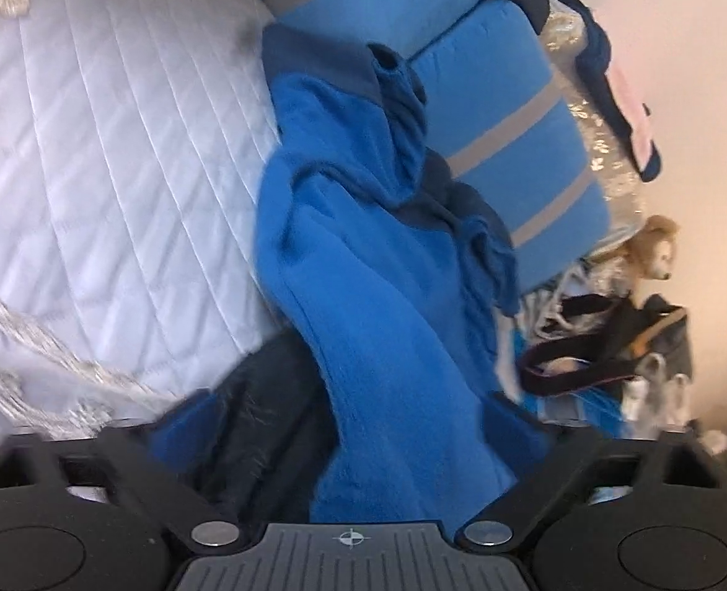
- Note to self: check how much farther the quilted bedspread at (46, 157) is from the camera than point (82, 461). Answer in metres. Leave out the unit.
= 0.103
- How far is the teddy bear at (653, 250) from me, looking through this camera (metres)? Leave out the unit.
= 1.057
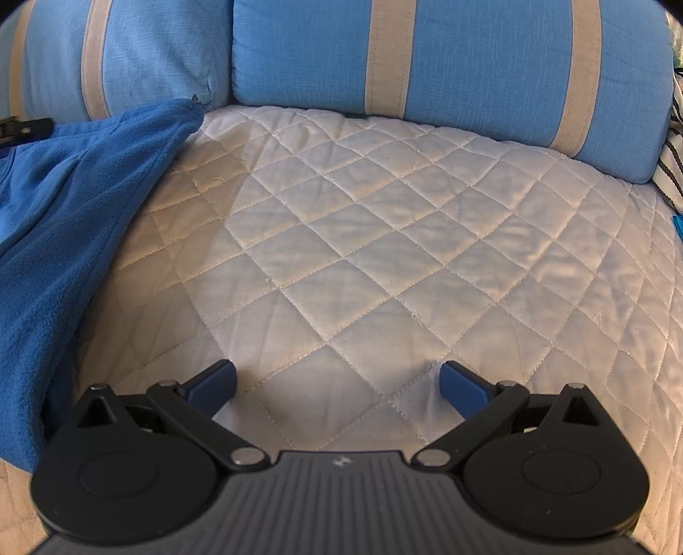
- Note to self: check how much farther point (376, 85) is from the camera than the quilted seat at (384, 238). Answer in metres. Leave out the unit.
= 0.073
- How far is point (562, 152) from me, looking through this camera (metres)? Leave out the unit.
= 0.289
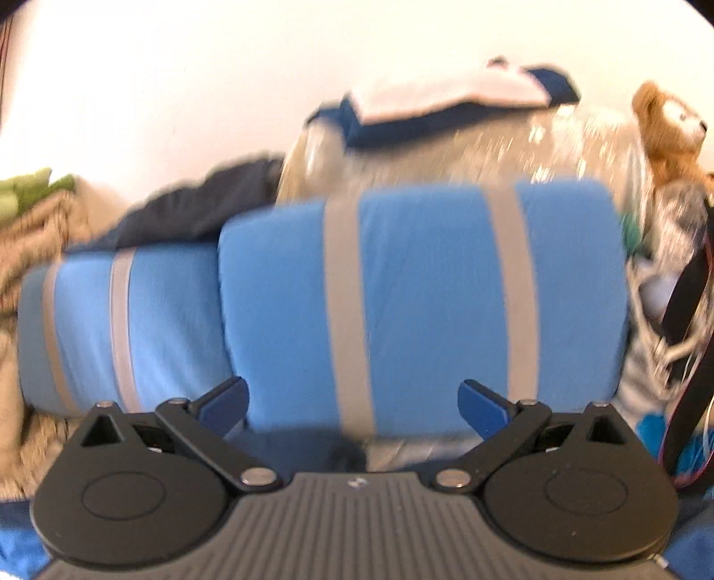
- Note to self: check how much farther the pale wall at (179, 89) is from the camera than point (624, 298). Answer in metres. Leave out the unit.
= 0.269
- How far is the dark navy hump at (303, 450) from me, looking through this camera (metres)? Leave out the unit.
= 0.377
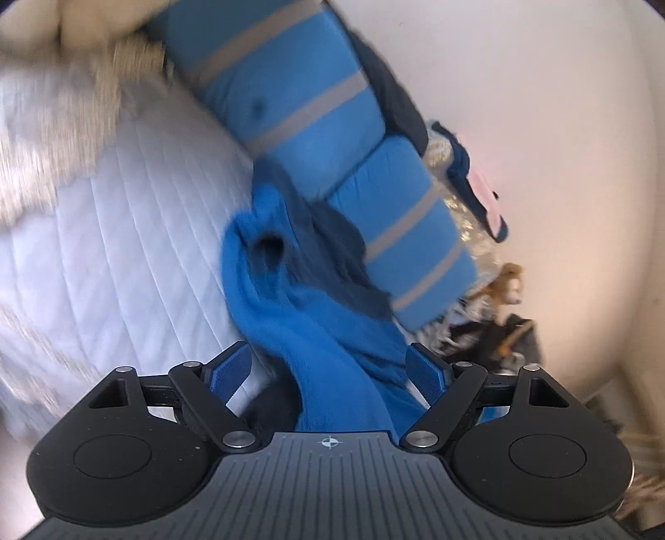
- Note to self: check how much farther point (352, 42) is from the camera than point (236, 355). Answer in metres. Leave out the unit.
= 0.381
- How far is point (168, 38) from me, looking through this camera (metres)? Leave out the unit.
= 0.344
